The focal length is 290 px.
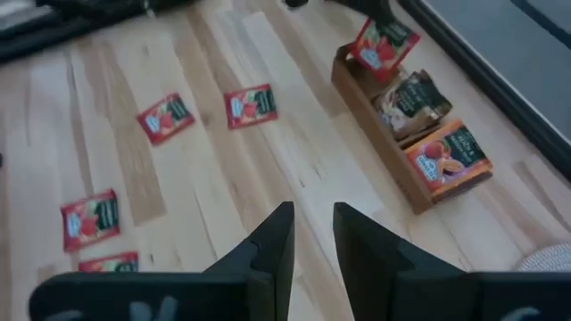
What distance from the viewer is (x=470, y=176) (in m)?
0.317

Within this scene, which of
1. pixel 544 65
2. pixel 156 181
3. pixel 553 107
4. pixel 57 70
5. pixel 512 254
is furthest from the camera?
pixel 544 65

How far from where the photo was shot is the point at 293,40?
0.502 meters

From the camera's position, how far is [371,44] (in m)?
0.353

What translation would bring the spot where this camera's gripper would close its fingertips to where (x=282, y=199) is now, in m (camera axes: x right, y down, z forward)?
(-0.016, 0.030, 0.277)

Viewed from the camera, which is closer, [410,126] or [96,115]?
[410,126]

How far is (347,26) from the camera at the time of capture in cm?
50.7

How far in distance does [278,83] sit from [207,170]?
0.179m

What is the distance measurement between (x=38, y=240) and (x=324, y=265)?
37.8cm

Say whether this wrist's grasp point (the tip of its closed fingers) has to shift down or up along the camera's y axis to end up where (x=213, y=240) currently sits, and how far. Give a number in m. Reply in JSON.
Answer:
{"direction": "down", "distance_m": 0.081}

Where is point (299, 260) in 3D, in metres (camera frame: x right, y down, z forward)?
(0.015, 0.119, 0.352)

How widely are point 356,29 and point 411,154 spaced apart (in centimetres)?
26.9

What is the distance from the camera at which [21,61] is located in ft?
1.729

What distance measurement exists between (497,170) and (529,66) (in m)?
1.590

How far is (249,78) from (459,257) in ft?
1.273

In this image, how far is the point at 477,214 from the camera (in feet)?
1.182

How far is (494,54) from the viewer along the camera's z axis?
61.28 inches

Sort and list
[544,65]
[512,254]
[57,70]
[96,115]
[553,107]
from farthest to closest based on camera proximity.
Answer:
[544,65]
[553,107]
[57,70]
[96,115]
[512,254]

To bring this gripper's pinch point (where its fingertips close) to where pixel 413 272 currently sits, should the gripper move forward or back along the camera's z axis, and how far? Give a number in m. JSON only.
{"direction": "back", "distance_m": 0.052}

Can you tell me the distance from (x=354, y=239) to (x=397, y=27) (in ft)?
1.059

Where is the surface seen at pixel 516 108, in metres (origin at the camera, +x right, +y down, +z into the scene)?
(0.322, -0.076, 0.403)

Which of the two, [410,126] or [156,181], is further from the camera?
[156,181]

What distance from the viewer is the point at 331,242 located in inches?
14.09

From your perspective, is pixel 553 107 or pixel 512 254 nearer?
pixel 512 254

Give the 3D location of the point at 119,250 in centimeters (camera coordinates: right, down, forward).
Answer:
(-21.5, 11.3, 37.1)

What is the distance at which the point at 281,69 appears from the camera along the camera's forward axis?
0.477 m

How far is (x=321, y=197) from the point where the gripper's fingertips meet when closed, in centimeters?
27.8
